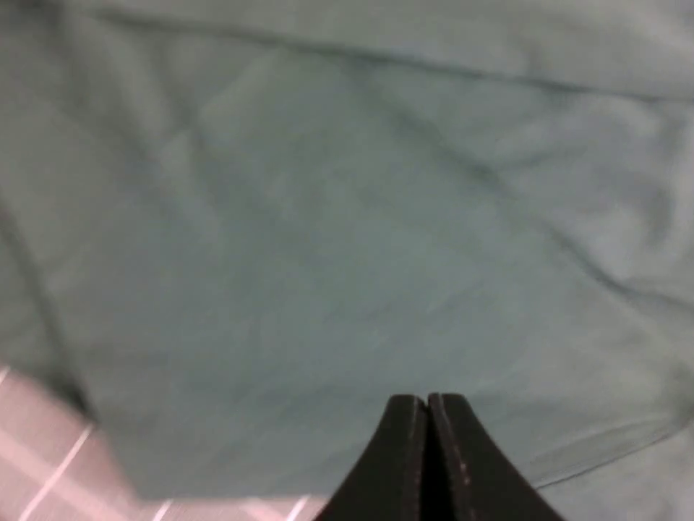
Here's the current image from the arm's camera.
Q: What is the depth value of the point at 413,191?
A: about 30.2 centimeters
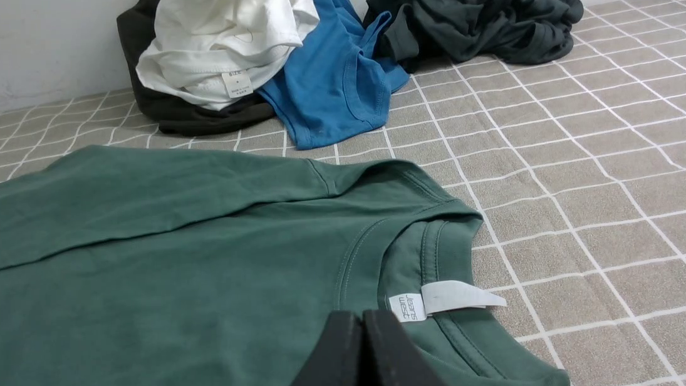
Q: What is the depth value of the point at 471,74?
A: about 60.8 centimeters
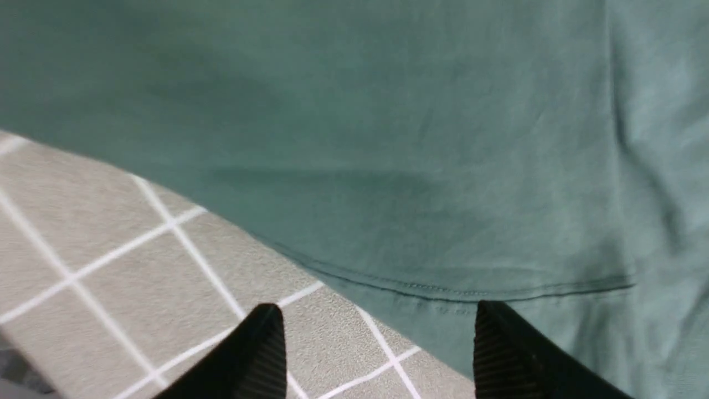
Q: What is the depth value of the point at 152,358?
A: about 19.9 centimeters
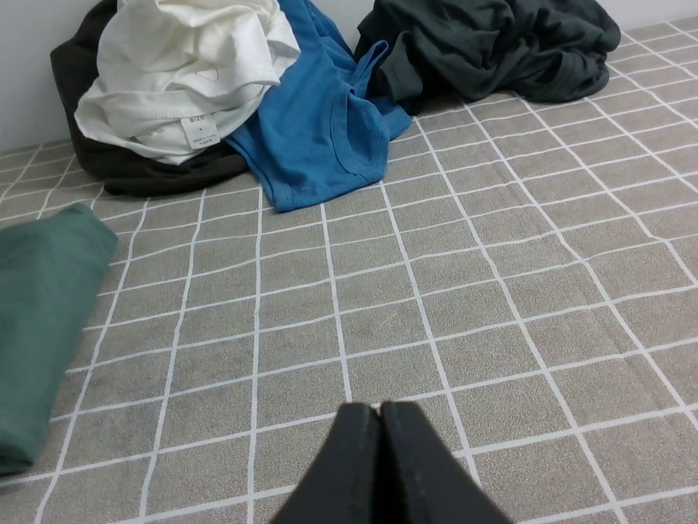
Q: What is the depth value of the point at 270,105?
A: about 59.5 centimeters
